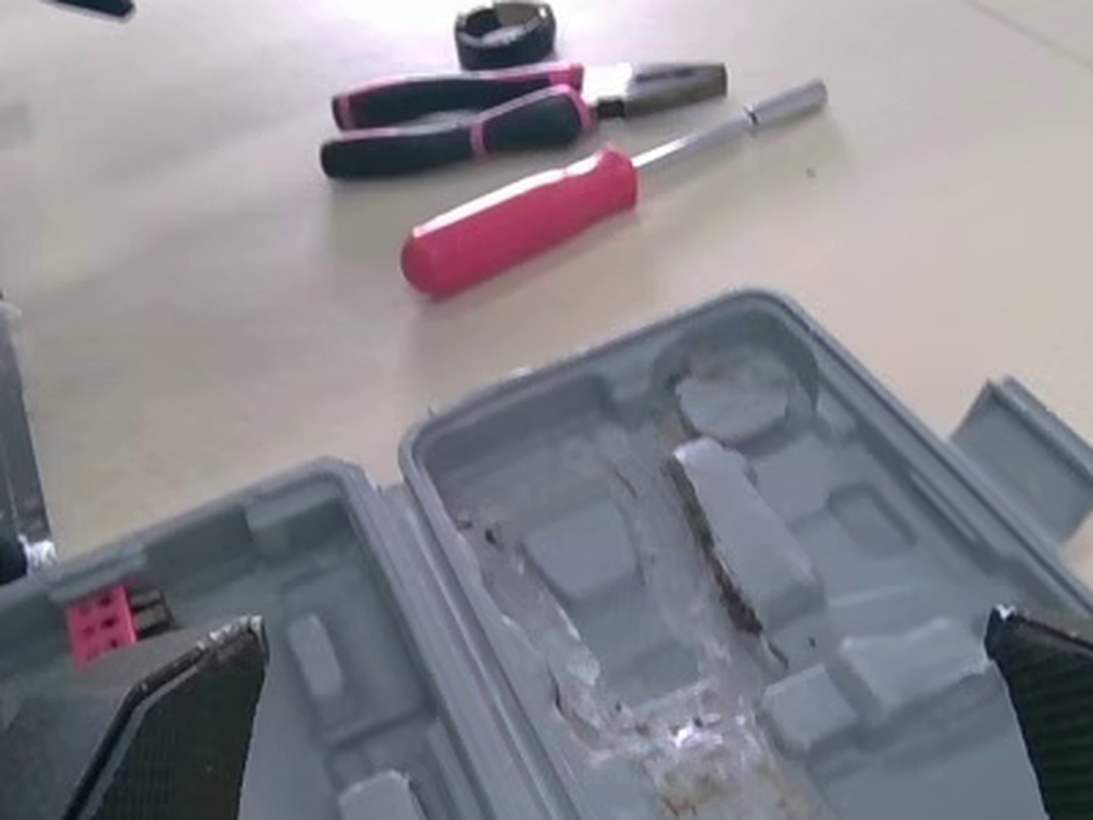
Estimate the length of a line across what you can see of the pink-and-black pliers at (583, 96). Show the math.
True size ≈ 15.3 cm
Endpoints: (329, 139), (724, 73)
Size in the image = √((724 - 329)² + (139 - 73)²) = 400 px
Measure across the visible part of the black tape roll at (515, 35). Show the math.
True size ≈ 4.2 cm
Endpoints: (456, 35), (554, 35)
Size in the image = 554 - 456 = 98 px
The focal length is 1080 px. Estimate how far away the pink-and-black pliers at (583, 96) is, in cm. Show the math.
Depth = focal length × true size / size in the image = 1080 × 15.3 / 400 = 41.3 cm
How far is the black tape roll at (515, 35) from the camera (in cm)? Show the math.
Depth = focal length × true size / size in the image = 1080 × 4.2 / 98 = 46.3 cm
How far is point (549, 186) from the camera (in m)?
0.363
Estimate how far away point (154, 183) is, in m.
0.439
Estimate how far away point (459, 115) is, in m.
0.427
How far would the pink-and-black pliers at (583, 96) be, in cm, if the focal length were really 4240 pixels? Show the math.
Depth = focal length × true size / size in the image = 4240 × 15.3 / 400 = 162.2 cm
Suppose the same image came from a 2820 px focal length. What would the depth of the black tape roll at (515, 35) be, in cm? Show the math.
Depth = focal length × true size / size in the image = 2820 × 4.2 / 98 = 120.9 cm
